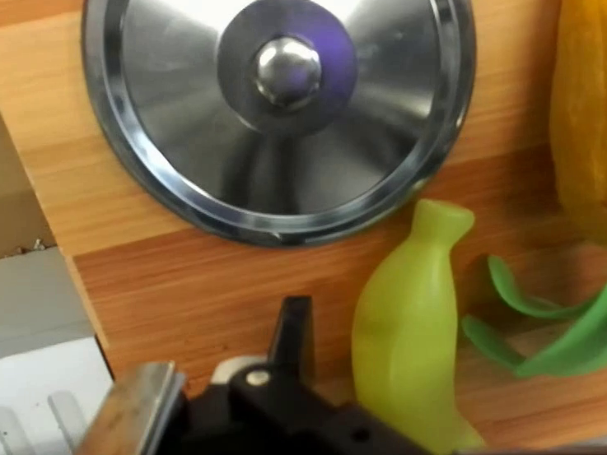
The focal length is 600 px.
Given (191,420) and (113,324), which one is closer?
(191,420)

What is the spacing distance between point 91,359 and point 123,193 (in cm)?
5.4

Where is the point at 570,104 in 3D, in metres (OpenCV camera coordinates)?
(0.066, -0.031, 0.144)

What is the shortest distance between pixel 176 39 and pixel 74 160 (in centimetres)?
4.3

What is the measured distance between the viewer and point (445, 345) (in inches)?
6.66

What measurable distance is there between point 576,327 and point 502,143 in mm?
57

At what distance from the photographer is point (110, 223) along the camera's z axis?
0.586 ft

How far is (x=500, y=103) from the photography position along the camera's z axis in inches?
6.63

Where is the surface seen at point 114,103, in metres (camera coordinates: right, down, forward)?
(-0.048, -0.032, 0.165)

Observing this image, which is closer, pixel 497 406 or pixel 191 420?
pixel 191 420

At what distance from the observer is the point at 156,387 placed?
11.2cm

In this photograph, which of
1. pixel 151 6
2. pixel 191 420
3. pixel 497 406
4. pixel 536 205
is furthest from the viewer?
pixel 497 406

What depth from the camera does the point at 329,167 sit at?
17.2cm

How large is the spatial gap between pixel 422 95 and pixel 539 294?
7.7 cm

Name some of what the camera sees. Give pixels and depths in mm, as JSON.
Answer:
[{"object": "banana", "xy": [406, 332], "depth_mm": 166}]

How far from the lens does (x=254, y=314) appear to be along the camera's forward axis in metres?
0.190

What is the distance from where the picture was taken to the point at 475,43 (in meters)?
0.161

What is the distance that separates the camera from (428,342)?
167 millimetres
